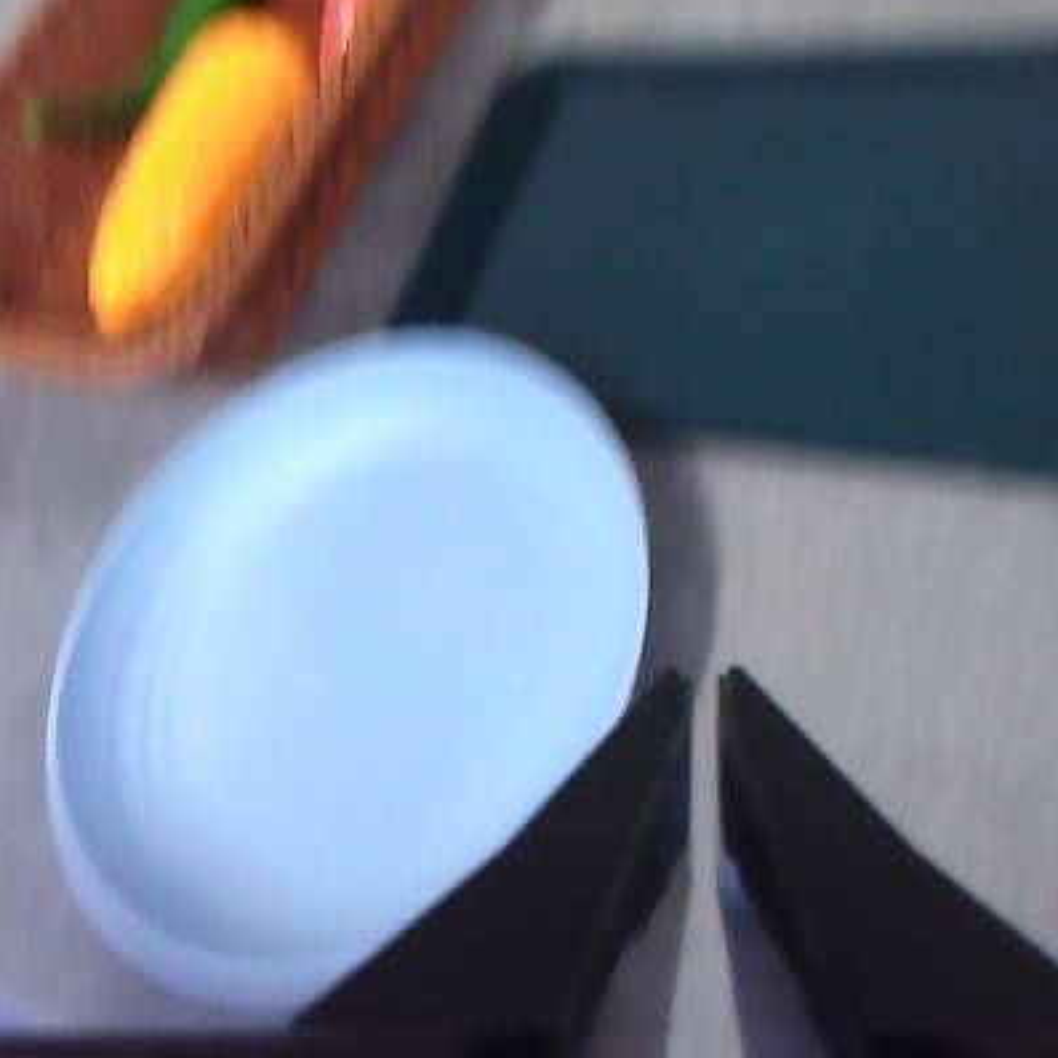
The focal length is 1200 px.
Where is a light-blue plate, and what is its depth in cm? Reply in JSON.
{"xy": [345, 646], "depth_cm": 37.8}
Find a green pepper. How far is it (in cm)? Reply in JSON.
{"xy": [185, 6], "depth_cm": 51.4}
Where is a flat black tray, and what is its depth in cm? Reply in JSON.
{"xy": [864, 246], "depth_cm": 37.7}
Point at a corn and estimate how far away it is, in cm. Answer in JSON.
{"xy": [193, 171], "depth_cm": 42.3}
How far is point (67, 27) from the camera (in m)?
0.509
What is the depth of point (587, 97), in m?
0.456
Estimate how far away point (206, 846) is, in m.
0.355
